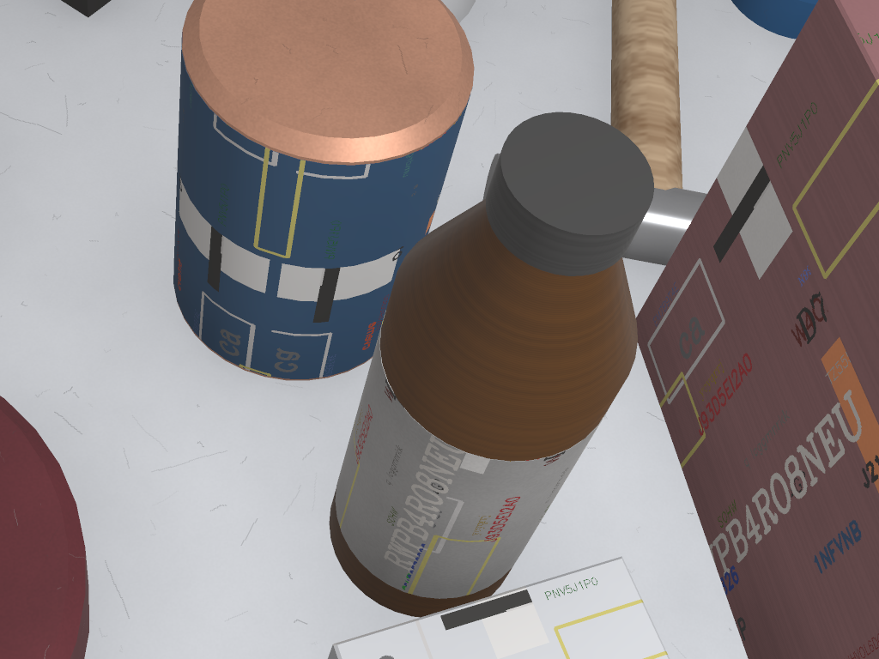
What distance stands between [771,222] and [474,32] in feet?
0.625

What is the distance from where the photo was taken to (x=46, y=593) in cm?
30.8

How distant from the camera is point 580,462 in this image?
39.7 centimetres

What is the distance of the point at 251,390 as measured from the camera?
388 mm

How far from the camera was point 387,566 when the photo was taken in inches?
13.35

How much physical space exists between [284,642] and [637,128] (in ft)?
0.704

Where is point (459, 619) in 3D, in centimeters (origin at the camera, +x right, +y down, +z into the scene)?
(0.5, 7.5, 33.0)

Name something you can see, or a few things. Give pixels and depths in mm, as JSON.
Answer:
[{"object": "bottle", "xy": [493, 369], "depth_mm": 261}]

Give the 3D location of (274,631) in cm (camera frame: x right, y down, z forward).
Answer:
(-4.5, 8.2, 34.9)

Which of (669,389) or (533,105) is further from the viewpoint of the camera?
(533,105)

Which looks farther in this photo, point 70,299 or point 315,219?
point 70,299

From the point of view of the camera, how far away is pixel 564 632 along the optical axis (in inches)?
13.15

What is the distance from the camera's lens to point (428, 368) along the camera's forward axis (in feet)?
0.879

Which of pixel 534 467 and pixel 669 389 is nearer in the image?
pixel 534 467

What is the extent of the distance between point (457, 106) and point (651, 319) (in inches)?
4.88

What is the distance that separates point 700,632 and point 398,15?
194 mm

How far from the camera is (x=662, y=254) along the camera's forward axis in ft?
1.412

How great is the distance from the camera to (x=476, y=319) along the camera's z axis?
0.847 feet
